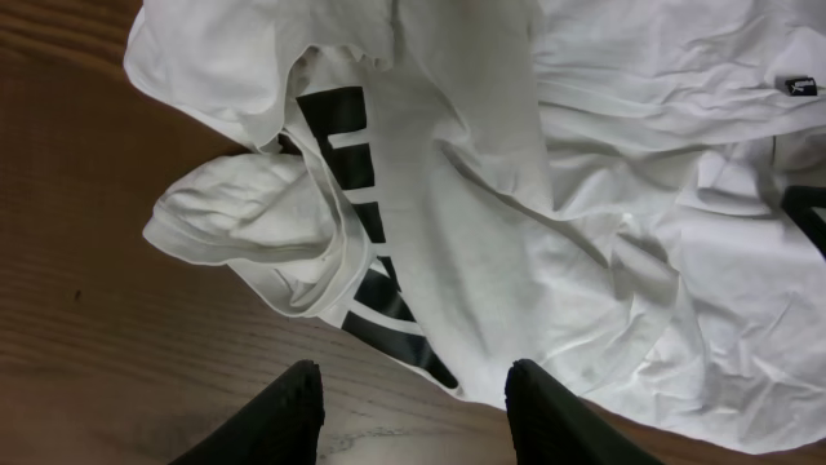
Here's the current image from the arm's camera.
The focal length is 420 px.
Where is the white cloth at (x=598, y=252) left-right relative to the gripper fingers, and how far? Measure in mm.
118 millimeters right
What forward advance puts the fingertips level with the white cloth at (x=598, y=252)? Measure in mm.
~167 millimeters
